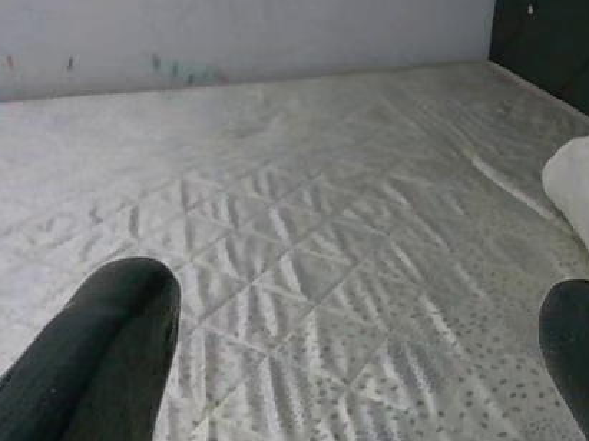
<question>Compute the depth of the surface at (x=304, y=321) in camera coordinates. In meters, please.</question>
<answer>0.686 meters</answer>
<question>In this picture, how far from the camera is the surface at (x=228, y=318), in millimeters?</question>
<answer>694 millimeters</answer>
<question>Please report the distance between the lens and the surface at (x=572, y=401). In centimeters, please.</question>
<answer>9.2 centimeters</answer>
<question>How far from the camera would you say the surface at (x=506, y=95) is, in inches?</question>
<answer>52.1 inches</answer>
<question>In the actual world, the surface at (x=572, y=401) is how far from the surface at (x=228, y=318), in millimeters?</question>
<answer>621 millimeters</answer>
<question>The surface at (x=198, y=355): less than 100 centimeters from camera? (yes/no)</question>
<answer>yes</answer>
